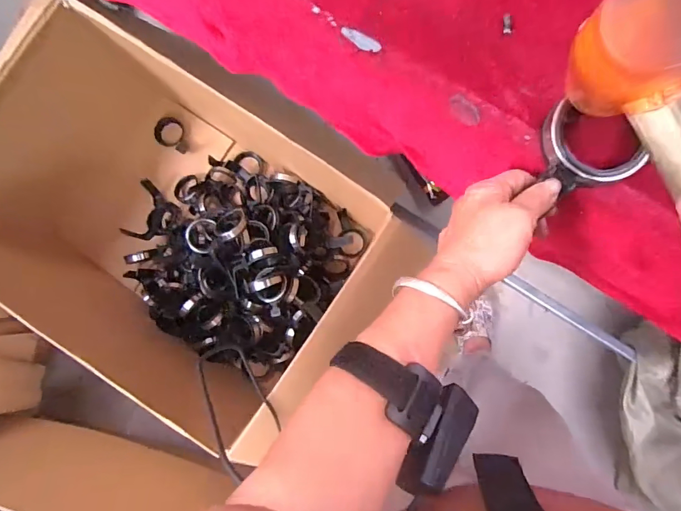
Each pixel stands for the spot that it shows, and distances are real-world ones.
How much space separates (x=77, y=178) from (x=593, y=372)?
127.1 cm

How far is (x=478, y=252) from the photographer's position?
283 millimetres

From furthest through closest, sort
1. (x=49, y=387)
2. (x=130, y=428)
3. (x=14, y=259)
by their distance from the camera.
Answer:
(x=130, y=428) > (x=49, y=387) > (x=14, y=259)

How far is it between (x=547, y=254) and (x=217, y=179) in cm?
79.9

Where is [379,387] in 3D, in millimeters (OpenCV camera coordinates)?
(23, 79, 255)

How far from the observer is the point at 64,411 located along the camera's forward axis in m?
0.960

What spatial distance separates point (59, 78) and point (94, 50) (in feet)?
0.298

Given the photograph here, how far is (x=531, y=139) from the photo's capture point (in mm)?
327

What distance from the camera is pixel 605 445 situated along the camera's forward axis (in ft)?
3.399

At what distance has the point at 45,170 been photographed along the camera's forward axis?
85.8 cm

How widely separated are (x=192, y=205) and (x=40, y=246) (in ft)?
1.049

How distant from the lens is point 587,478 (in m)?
1.035

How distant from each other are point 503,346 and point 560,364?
14.3 centimetres

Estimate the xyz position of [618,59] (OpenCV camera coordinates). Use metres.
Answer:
(0.141, -0.099, 0.217)

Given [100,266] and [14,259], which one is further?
[100,266]

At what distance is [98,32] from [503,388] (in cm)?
99.0

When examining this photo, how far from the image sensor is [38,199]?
857 mm

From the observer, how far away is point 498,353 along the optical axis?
1.064 metres

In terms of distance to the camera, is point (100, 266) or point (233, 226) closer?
point (233, 226)

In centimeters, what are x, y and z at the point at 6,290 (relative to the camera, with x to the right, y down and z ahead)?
(-64.6, 6.7, 81.6)

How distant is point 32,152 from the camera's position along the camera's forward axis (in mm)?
826

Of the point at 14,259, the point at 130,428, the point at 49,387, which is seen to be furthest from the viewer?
the point at 130,428

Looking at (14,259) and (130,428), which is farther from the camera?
(130,428)
